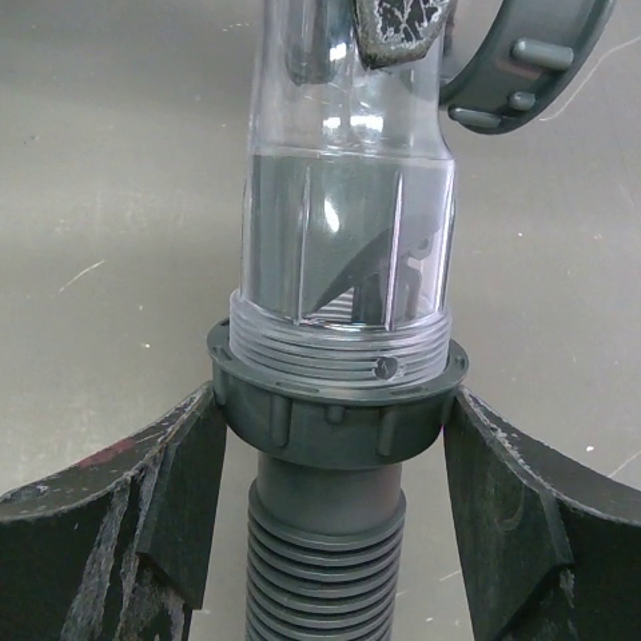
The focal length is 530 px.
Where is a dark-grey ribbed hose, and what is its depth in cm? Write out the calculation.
Location: (323, 526)
Endpoints: (248, 547), (400, 550)
Size in the image = √((400 − 248)² + (550 − 547)²) = 152 px
Real size ≈ 4.0 cm
Distance = focal length × real size / size in the image = 530 × 4.0 / 152 = 13.9 cm
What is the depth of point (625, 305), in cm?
43.8
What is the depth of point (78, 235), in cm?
27.9
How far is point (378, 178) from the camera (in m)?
0.108
